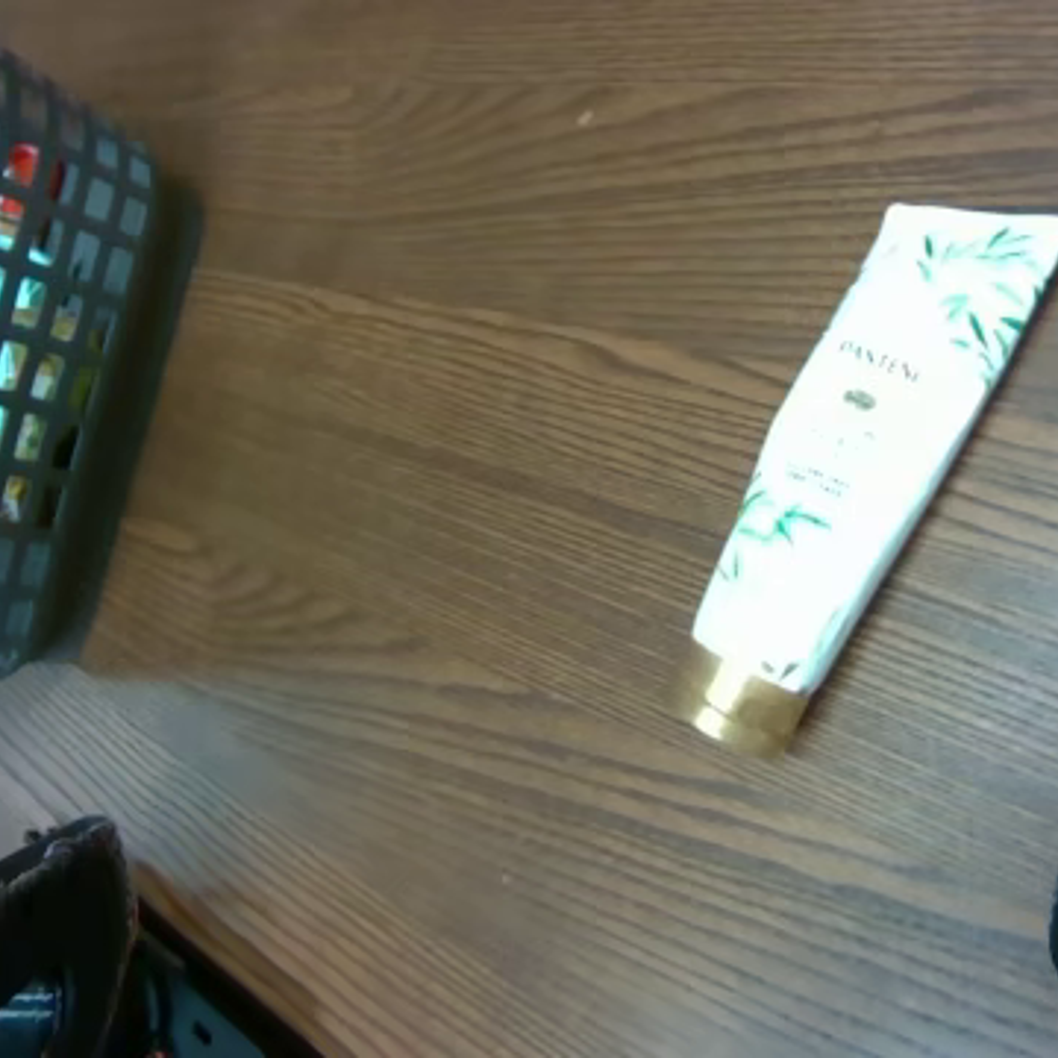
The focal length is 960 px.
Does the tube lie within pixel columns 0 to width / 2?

No

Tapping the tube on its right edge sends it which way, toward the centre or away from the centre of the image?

Toward the centre

